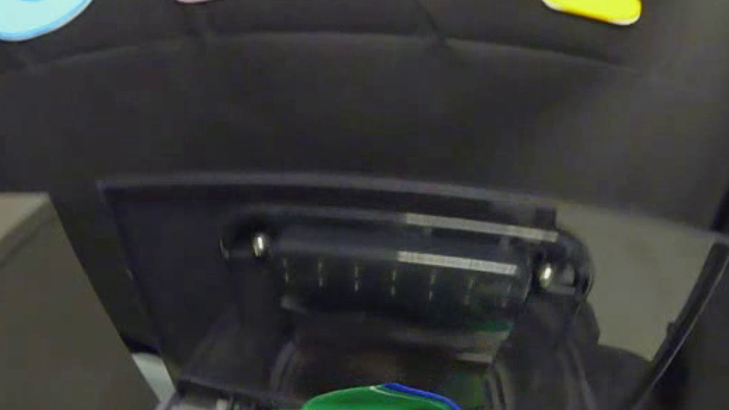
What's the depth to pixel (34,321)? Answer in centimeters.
23.8 centimeters
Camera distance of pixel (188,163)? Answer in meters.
0.731 meters
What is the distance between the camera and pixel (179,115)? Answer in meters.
0.682 meters
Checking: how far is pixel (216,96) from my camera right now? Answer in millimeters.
663 millimeters
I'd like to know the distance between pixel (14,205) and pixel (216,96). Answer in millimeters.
456 millimeters
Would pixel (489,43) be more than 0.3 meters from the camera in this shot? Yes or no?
yes
